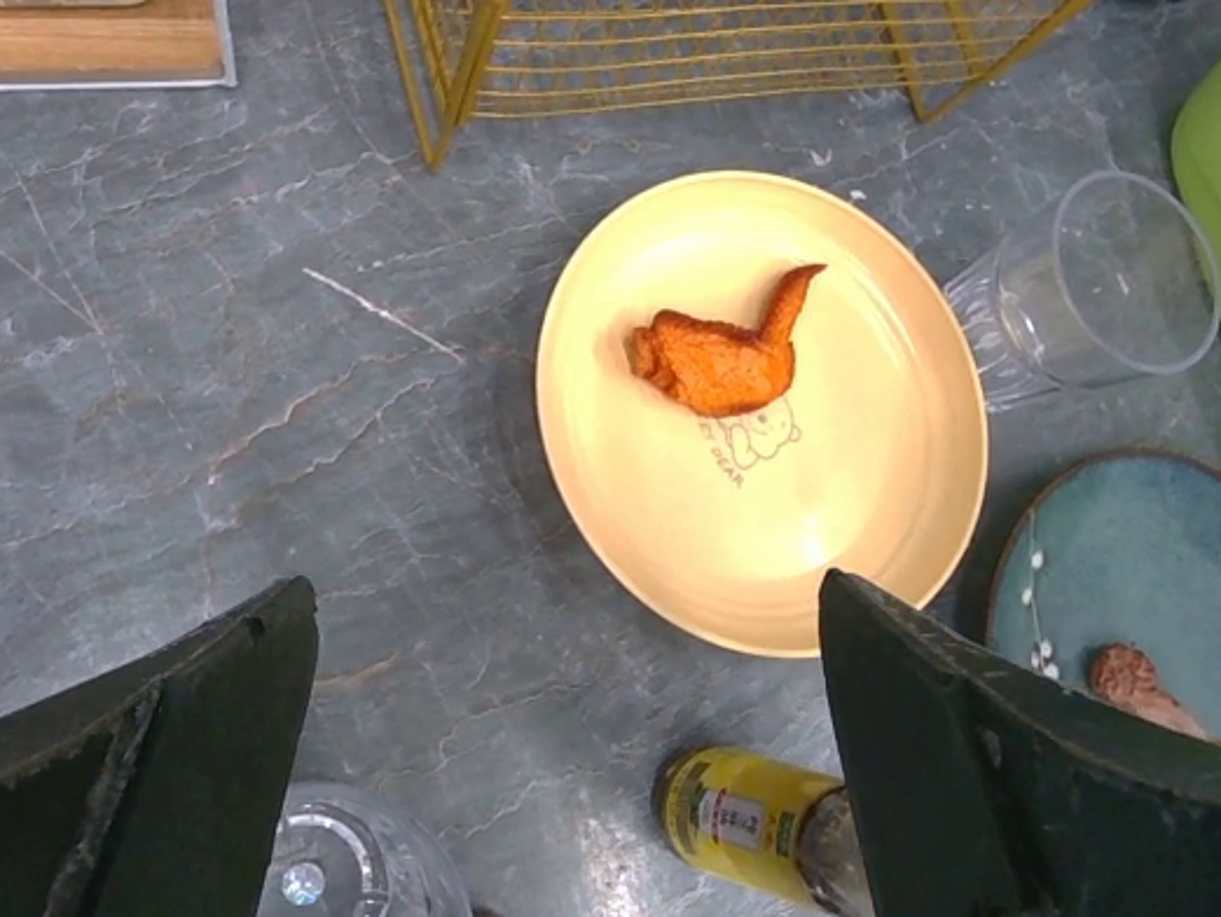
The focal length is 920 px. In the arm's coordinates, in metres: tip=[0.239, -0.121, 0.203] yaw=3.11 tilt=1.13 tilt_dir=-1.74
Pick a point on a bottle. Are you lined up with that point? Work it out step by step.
Bottle: pixel (763, 822)
Where the gripper would land if lowered straight down: (416, 665)
Offset right in the picture ≈ 0.094 m
Offset up in the picture ≈ -0.048 m
Picture right, in the arm's axes = (cos(yaw), sin(yaw)) = (cos(3.11), sin(3.11)) = (-1.000, 0.032)
Picture up, in the arm's axes = (-sin(yaw), cos(yaw)) = (-0.032, -1.000)
Move = offset right × picture right + offset up × picture up = 0.094 × (-1.000, 0.032) + (-0.048) × (-0.032, -1.000) = (-0.092, 0.051) m
New position = tip + move = (0.239, -0.121) + (-0.092, 0.051) = (0.147, -0.070) m
Length of the move = √((-0.092)² + 0.051²) = 0.105 m
Lined up (within 0.02 m)? 0.105 ≥ 0.02, so no
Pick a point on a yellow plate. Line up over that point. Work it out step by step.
Yellow plate: pixel (721, 518)
Where the gripper would land if lowered straight down: (416, 665)
Offset right in the picture ≈ 0.119 m
Offset up in the picture ≈ 0.060 m
Picture right, in the arm's axes = (cos(yaw), sin(yaw)) = (cos(3.11), sin(3.11)) = (-1.000, 0.032)
Picture up, in the arm's axes = (-sin(yaw), cos(yaw)) = (-0.032, -1.000)
Move = offset right × picture right + offset up × picture up = 0.119 × (-1.000, 0.032) + 0.060 × (-0.032, -1.000) = (-0.121, -0.056) m
New position = tip + move = (0.239, -0.121) + (-0.121, -0.056) = (0.118, -0.177) m
Length of the move = √((-0.121)² + (-0.056)²) = 0.133 m
Lined up before the move (within 0.02 m)? 0.133 ≥ 0.02, so no
